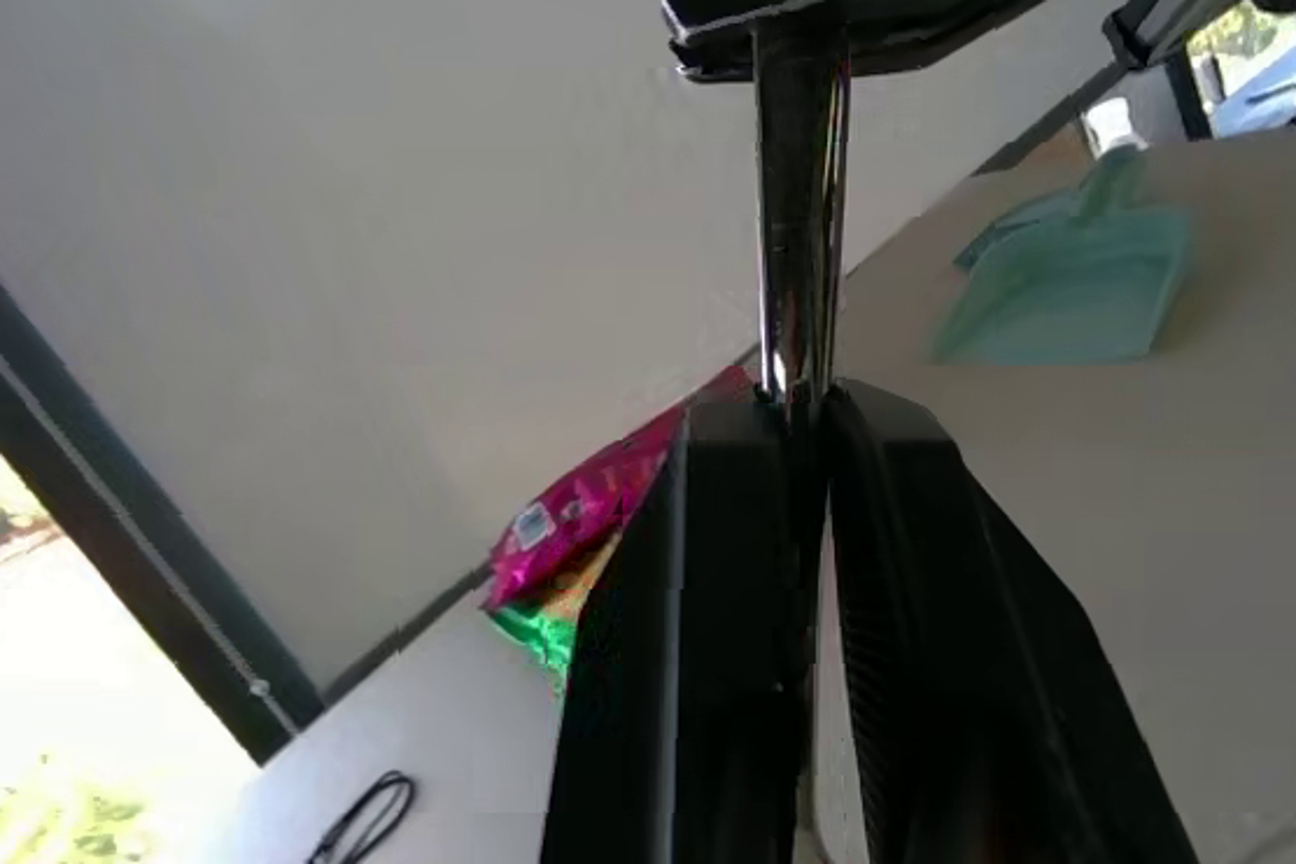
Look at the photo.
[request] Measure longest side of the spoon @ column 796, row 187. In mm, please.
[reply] ~41 millimetres
